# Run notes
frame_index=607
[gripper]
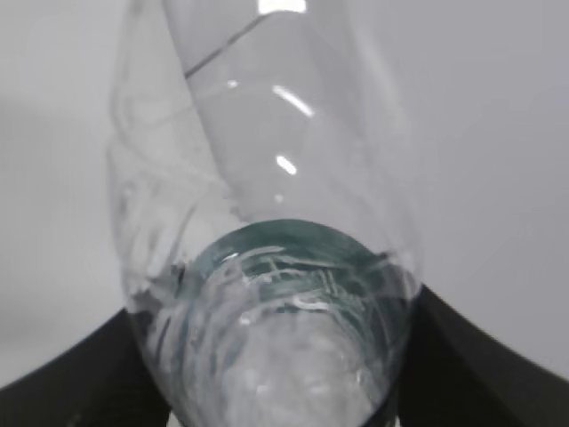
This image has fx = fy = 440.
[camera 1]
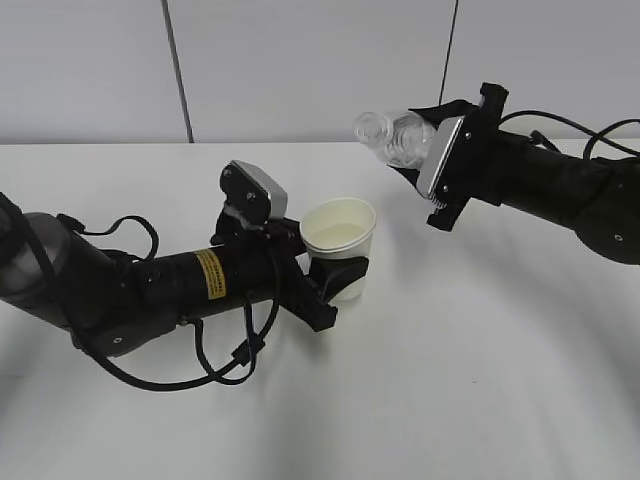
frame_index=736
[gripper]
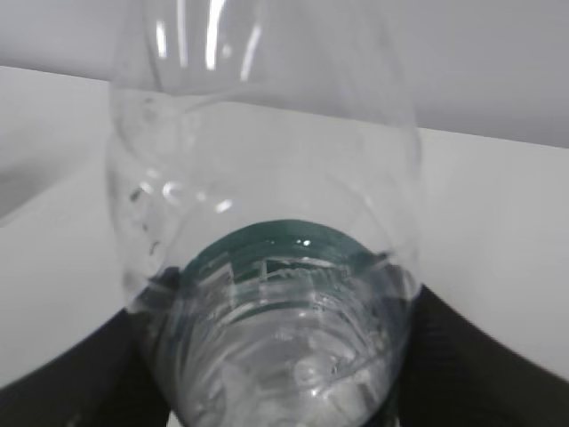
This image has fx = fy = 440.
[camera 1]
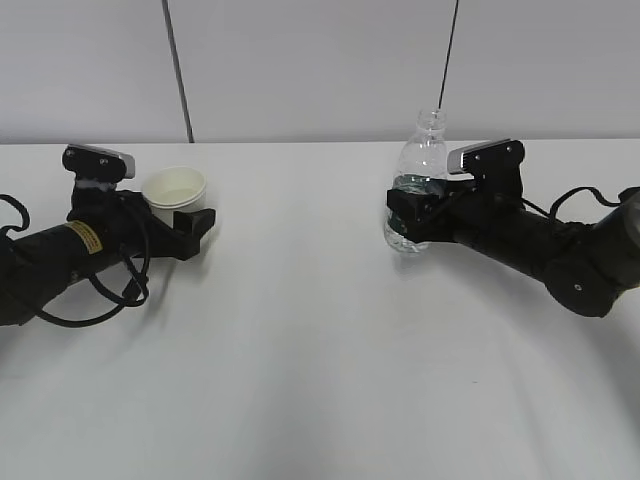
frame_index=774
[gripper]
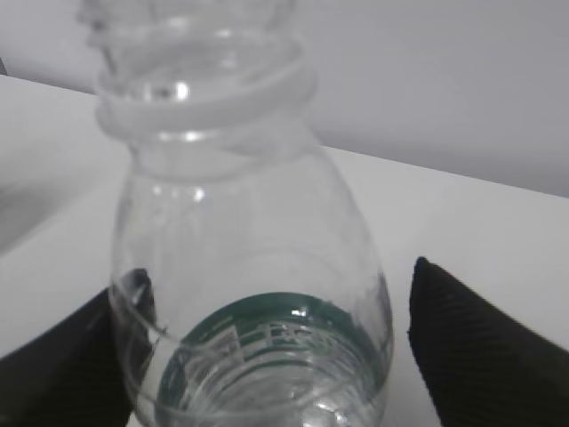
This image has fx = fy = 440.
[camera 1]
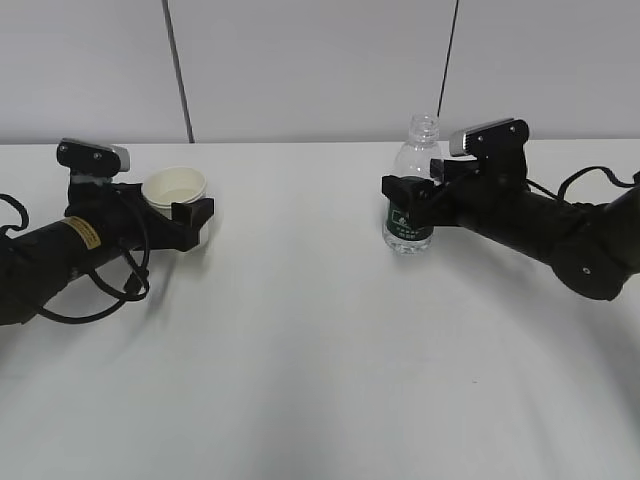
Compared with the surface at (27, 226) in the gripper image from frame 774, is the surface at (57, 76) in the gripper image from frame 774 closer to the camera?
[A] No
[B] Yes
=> A
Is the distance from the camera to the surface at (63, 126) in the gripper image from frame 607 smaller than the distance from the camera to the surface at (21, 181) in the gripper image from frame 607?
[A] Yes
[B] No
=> B
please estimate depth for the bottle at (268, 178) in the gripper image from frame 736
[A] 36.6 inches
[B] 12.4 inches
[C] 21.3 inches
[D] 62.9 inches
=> B
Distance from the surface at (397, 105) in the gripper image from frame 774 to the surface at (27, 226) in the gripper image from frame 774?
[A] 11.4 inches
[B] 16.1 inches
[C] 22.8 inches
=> A
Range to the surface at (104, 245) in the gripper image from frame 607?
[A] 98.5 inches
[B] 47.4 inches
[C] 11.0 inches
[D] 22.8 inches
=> C
